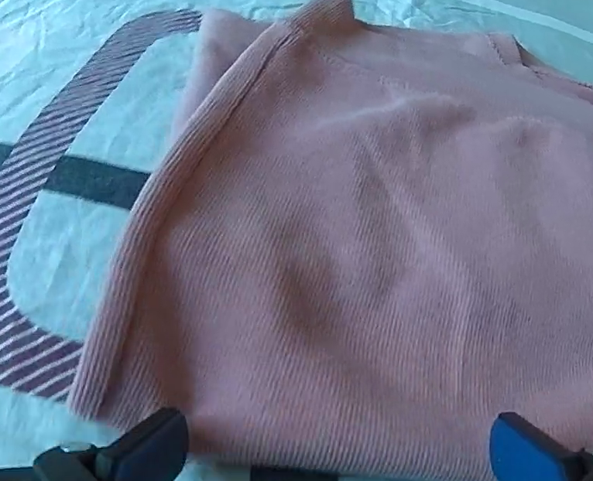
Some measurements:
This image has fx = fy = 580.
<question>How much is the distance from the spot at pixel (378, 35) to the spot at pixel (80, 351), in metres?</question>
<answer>0.248m</answer>
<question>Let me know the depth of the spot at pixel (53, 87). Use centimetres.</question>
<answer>25.8cm</answer>
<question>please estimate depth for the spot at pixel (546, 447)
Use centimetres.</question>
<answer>10.3cm</answer>
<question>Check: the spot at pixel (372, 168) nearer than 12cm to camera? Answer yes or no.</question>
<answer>no</answer>
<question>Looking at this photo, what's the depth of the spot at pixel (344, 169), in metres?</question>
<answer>0.239m</answer>
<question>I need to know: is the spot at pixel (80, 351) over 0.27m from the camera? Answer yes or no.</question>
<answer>no</answer>
